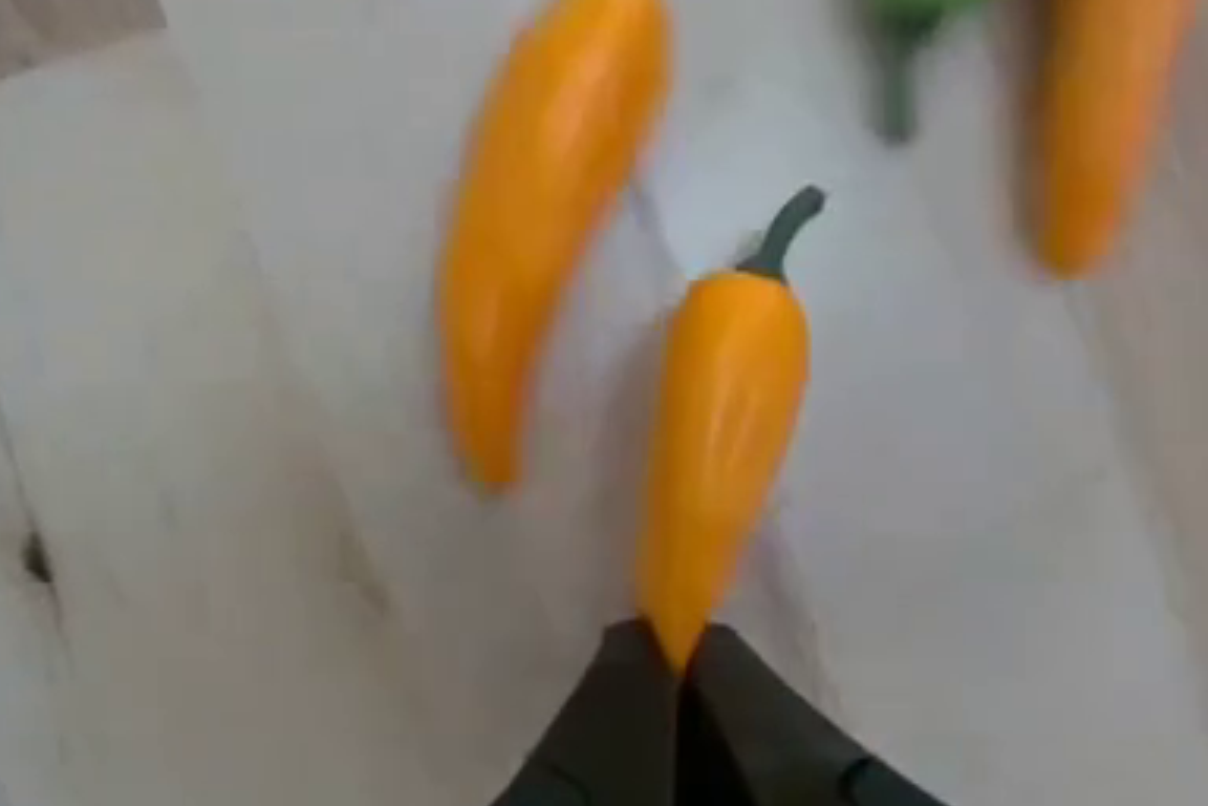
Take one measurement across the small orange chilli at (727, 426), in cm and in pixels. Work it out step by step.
Physical size ≈ 1.4 cm
Edges: (655, 415), (791, 436)
Size in the image = √((791 − 655)² + (436 − 415)²) = 138 px
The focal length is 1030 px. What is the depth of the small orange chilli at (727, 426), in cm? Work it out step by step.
Distance from the camera = focal length × physical size ÷ size in the image = 1030 × 1.4 ÷ 138 = 10.4 cm
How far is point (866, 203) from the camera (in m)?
0.116
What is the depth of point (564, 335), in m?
0.113
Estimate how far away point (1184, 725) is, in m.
0.121
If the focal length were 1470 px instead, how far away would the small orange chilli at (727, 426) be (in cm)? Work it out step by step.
Distance from the camera = focal length × physical size ÷ size in the image = 1470 × 1.4 ÷ 138 = 14.9 cm
